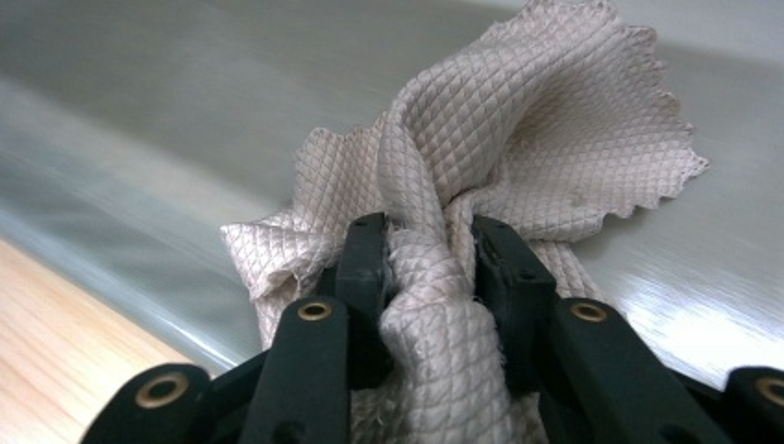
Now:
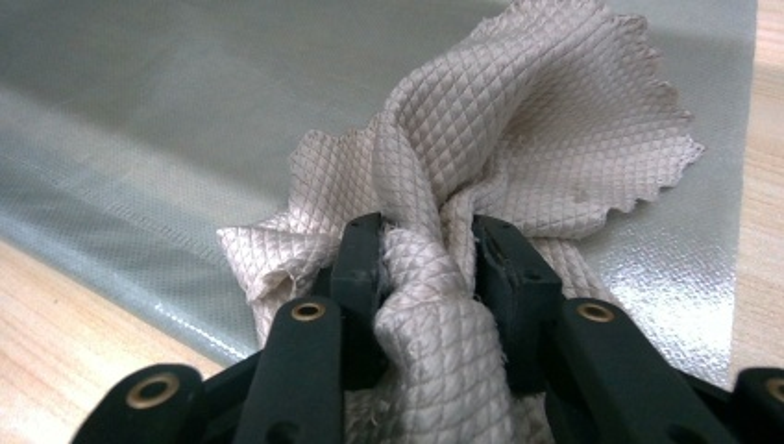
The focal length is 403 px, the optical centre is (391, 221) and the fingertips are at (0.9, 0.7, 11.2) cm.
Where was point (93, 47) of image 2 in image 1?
[116, 48]
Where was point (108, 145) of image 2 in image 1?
[131, 152]
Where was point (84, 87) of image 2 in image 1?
[107, 91]
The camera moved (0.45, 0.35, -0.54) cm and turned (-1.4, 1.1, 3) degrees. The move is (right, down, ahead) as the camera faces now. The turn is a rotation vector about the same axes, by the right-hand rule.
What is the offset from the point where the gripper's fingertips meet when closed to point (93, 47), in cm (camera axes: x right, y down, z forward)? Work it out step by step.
In image 1: (116, 48)
Lens distortion: small
With the camera's turn undone = (116, 48) rotated by (1.4, -1.1, -3) degrees = (92, 49)
Parallax in y = 49 − 47 = 2 px, too small to triangulate
Depth by eye ≈ 20.0 cm
Right of the camera = (x − centre x) × depth / focal length = (93 − 391) × 20.0 / 403 = -14.8 cm
Down from the camera = (y − centre y) × depth / focal length = (47 − 221) × 20.0 / 403 = -8.6 cm
Offset = (right, down, depth) − fingertips = (-14.8, -8.6, 20.0) − (0.9, 0.7, 11.2) = (-15.7, -9.3, 8.8) cm
If I closed now, would that point be between the fingertips? no
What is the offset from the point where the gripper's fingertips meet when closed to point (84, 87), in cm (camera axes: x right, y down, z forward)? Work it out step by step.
In image 1: (107, 91)
Lens distortion: small
With the camera's turn undone = (107, 91) rotated by (1.4, -1.1, -3) degrees = (86, 94)
Parallax in y = 94 − 87 = 7 px, too small to triangulate
Depth by eye ≈ 18.2 cm
Right of the camera = (x − centre x) × depth / focal length = (84 − 391) × 18.2 / 403 = -13.9 cm
Down from the camera = (y − centre y) × depth / focal length = (87 − 221) × 18.2 / 403 = -6.1 cm
Offset = (right, down, depth) − fingertips = (-13.9, -6.1, 18.2) − (0.9, 0.7, 11.2) = (-14.8, -6.8, 7.0) cm
If I closed now, would that point be between the fingertips? no
